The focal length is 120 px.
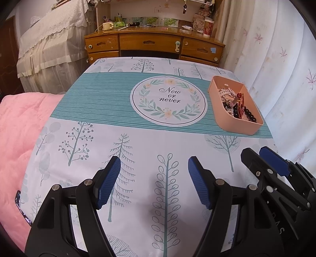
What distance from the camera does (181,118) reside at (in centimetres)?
26.8

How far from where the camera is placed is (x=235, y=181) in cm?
17.7

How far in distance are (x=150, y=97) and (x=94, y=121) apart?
5.94 inches

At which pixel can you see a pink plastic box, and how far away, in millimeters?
(231, 119), 221 millimeters

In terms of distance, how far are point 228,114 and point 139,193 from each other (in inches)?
8.94

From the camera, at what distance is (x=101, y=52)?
2.851 ft

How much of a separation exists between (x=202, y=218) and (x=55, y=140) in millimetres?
336

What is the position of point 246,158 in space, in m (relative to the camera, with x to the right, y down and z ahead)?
(0.103, 0.038, 0.104)

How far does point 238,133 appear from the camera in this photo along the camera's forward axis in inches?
9.75

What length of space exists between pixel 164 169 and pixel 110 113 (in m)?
0.17

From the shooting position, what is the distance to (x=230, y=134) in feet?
0.81

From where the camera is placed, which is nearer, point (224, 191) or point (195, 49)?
point (224, 191)

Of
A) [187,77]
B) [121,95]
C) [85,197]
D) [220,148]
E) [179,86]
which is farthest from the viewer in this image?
[187,77]

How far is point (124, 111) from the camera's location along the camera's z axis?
0.900 feet

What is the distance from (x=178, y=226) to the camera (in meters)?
0.13

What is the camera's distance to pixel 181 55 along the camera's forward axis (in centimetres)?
84.5

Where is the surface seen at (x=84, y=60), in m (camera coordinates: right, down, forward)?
(-0.724, -0.650, 0.949)

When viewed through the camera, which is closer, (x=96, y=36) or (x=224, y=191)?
(x=224, y=191)

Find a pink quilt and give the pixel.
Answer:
(18, 128)
